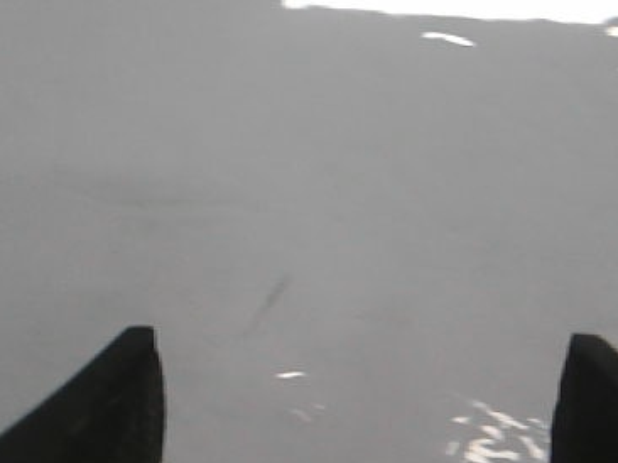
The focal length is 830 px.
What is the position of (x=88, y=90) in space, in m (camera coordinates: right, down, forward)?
(-0.048, -0.031, 0.186)

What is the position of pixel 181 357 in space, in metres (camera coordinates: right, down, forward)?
(-0.027, 0.026, 0.183)

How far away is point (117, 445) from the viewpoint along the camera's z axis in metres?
0.096

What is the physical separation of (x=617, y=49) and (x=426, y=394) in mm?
96

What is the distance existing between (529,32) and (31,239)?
0.124 meters

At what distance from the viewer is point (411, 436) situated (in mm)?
187

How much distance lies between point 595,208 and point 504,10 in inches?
2.07

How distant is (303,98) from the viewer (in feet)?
0.624

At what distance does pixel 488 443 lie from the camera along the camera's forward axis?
189 mm

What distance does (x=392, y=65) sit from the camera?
0.193 metres

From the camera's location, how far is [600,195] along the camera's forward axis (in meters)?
0.196

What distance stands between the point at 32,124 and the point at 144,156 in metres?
0.024

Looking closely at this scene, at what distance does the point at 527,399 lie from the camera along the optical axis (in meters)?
0.190

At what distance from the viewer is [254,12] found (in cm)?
19.1

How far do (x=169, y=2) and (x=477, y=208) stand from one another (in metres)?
0.085

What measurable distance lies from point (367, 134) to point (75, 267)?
7.0 cm

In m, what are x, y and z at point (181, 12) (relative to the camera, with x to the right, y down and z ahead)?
(-0.029, -0.050, 0.189)

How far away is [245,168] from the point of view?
0.616 feet
